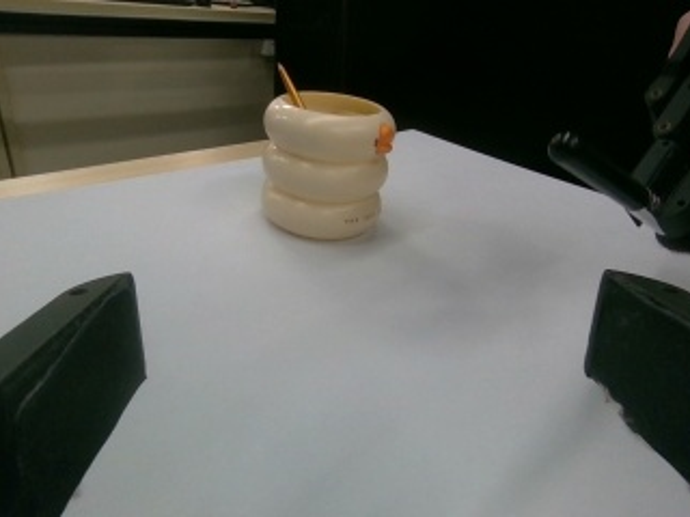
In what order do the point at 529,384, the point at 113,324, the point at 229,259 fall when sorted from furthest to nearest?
the point at 229,259
the point at 529,384
the point at 113,324

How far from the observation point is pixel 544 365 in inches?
11.06

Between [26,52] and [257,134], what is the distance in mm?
880

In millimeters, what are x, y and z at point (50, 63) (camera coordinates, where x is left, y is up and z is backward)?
(832, 552, -1266)

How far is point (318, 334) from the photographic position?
0.275 metres

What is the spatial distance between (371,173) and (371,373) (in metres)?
0.166

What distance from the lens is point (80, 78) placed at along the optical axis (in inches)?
52.66

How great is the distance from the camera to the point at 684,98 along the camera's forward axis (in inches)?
9.59

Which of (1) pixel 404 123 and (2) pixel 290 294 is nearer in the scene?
(2) pixel 290 294

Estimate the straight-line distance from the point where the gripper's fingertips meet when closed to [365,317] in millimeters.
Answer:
184

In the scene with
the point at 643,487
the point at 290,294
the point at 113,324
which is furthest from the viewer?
the point at 290,294

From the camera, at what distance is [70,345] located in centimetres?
6.1

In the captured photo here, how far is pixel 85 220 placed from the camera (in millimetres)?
349

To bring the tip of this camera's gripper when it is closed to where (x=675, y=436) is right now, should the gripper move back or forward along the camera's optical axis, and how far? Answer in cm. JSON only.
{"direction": "back", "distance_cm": 3.9}

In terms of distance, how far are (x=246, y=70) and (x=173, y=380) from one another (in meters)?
1.753

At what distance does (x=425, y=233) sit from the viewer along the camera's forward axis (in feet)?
1.352

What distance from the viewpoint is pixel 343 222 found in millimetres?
365

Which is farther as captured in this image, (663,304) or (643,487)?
(643,487)

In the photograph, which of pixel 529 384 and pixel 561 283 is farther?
pixel 561 283

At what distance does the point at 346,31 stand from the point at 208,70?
20.81 inches

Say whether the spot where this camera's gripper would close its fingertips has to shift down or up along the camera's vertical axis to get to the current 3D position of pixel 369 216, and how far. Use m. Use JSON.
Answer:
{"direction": "up", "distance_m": 0.042}

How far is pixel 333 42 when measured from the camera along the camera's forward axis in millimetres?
1444

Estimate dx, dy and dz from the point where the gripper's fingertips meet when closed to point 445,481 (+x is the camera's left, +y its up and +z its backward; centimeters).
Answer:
(-4.0, -8.8, -8.8)

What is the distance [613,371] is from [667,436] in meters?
0.013

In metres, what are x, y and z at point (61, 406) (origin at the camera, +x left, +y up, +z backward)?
(0.038, -0.020, -0.060)

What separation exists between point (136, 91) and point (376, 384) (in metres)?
1.542

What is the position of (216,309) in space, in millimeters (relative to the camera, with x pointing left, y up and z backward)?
(78, -31, -280)
